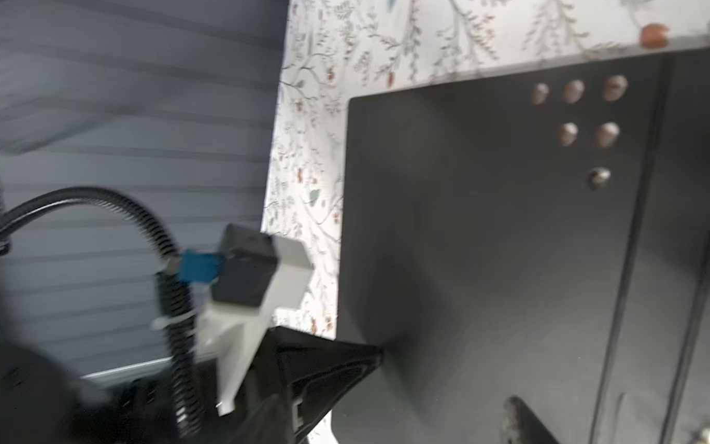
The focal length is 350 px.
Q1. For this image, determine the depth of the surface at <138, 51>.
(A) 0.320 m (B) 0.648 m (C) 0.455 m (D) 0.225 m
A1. C

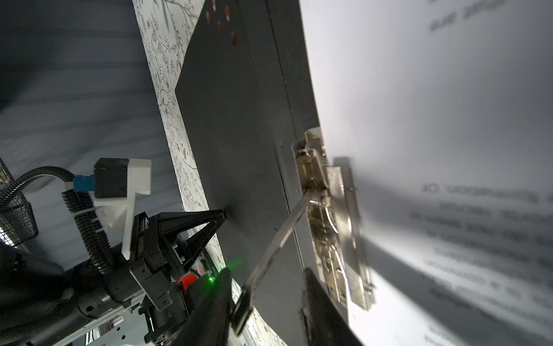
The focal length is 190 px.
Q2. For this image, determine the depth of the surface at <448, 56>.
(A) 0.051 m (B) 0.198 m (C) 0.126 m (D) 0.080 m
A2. A

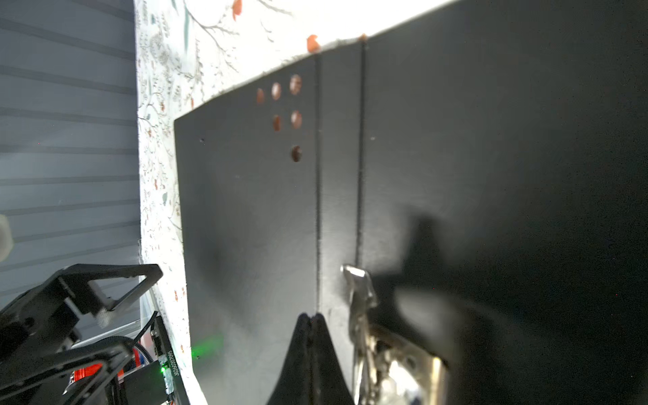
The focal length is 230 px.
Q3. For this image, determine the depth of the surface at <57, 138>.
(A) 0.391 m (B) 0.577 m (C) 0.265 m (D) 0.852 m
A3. A

